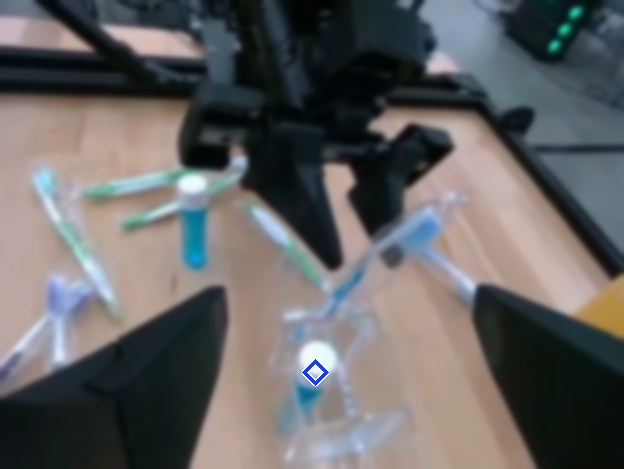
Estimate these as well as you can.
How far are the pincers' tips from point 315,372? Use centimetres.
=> 15.1
